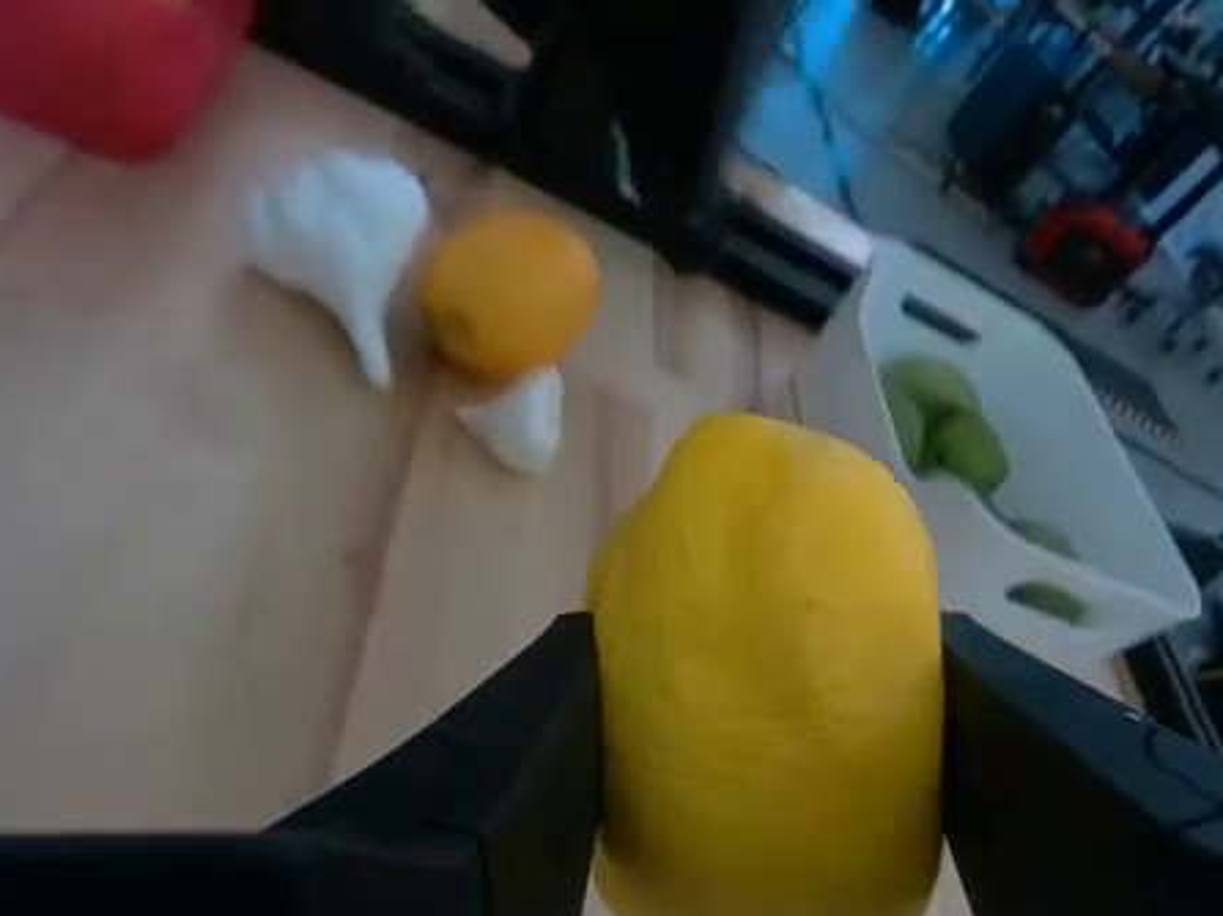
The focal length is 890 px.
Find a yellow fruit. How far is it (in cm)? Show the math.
Location: (514, 275)
Edge pixels: (444, 354), (569, 230)
Size in pixels = sqrt((569 - 444)^2 + (354 - 230)^2) = 176 px
Actual size ≈ 6.7 cm
Depth = focal length * actual size / size in pixels = 890 * 6.7 / 176 = 33.9 cm
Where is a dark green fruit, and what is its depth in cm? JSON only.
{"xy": [1043, 599], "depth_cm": 35.0}
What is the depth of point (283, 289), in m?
0.31
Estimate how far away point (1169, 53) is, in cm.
390.9
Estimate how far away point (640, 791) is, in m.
0.09
